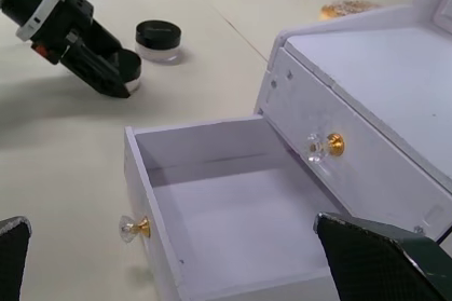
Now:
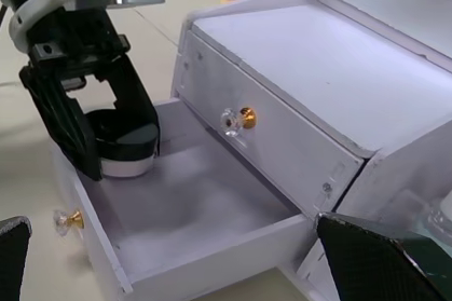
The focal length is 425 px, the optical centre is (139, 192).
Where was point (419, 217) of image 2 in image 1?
out of view
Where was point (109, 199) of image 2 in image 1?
[181, 211]
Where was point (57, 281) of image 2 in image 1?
[118, 287]
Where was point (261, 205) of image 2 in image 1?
hidden
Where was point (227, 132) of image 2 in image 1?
[310, 157]
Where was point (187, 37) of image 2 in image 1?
[278, 54]
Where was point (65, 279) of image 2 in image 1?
[125, 287]
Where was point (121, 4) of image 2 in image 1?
moved
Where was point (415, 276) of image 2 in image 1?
on the gripper
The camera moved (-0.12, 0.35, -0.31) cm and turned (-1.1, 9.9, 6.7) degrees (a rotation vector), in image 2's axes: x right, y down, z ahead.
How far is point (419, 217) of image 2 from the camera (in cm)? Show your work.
In image 1: out of view, so can't triangulate
Estimated depth: about 23.1 cm
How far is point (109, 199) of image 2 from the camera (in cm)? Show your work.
In image 1: (181, 211)
Lens distortion: small
Without the rotation = (181, 211) rotated by (1.1, -9.9, -6.7) degrees = (109, 202)
Disparity in y = 202 - 199 = 3 px, too small to triangulate
Estimated depth: about 31.8 cm
